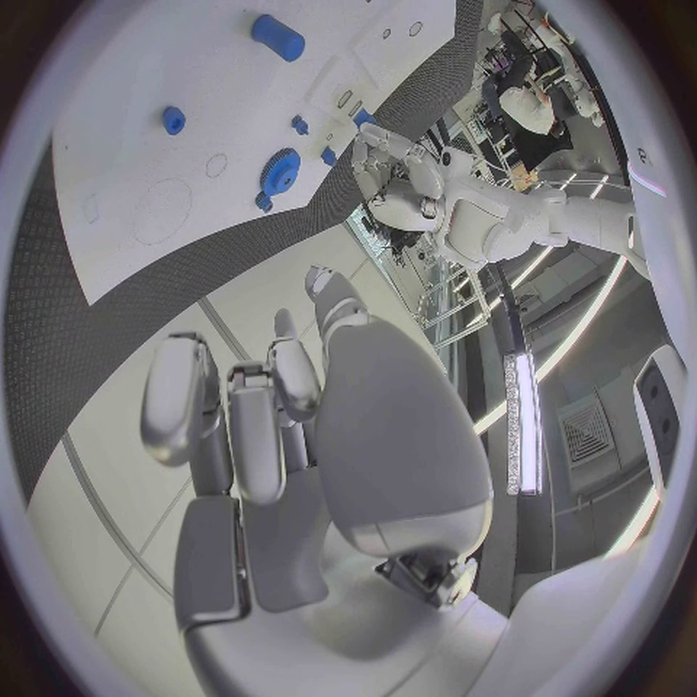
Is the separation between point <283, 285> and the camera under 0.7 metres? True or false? false
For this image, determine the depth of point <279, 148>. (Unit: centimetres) 19.0
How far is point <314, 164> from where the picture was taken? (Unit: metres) 0.275
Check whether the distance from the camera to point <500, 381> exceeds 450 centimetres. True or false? false
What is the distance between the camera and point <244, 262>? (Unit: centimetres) 38.0
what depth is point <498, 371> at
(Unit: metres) 2.083
